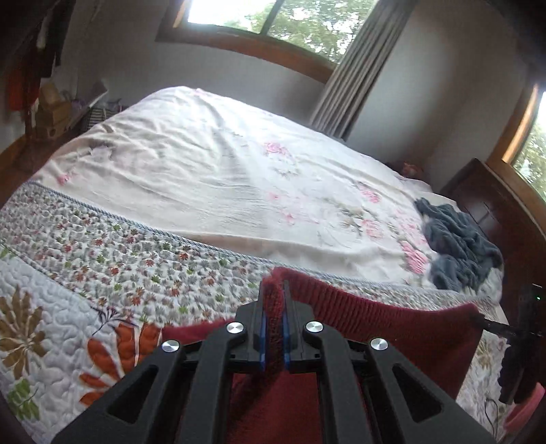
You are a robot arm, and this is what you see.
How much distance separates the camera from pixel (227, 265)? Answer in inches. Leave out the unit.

13.3

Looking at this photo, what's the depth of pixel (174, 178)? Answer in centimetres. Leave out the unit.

43.3

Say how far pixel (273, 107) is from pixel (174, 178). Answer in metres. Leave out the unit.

1.308

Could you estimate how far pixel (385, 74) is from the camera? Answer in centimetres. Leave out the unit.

107.4

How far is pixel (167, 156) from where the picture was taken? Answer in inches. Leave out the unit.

18.5

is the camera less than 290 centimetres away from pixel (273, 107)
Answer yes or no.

yes

